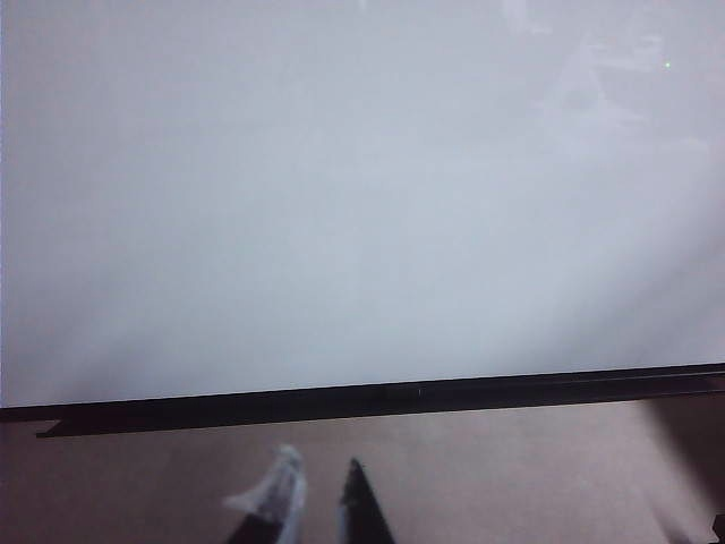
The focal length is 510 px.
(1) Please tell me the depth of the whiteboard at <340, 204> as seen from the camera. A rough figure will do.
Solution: 39 cm
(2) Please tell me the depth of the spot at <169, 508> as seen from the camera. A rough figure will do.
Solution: 38 cm
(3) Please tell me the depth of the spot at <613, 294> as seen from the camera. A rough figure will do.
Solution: 44 cm
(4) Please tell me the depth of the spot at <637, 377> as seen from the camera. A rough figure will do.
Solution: 48 cm
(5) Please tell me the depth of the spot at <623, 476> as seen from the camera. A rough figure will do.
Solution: 122 cm
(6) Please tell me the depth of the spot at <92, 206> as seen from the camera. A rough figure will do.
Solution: 38 cm
